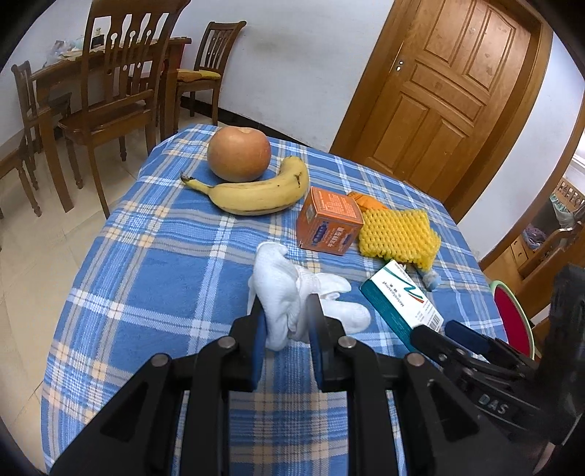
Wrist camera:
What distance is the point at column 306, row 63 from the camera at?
I'd say 43.0 inches.
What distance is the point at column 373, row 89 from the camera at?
I'd say 42.1 inches.
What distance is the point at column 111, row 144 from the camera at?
I'd say 43.6 inches.
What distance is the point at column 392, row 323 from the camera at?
I'd say 7.0 inches.
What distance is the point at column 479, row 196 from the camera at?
I'd say 38.5 inches.
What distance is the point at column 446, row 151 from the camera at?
I'd say 44.9 inches.
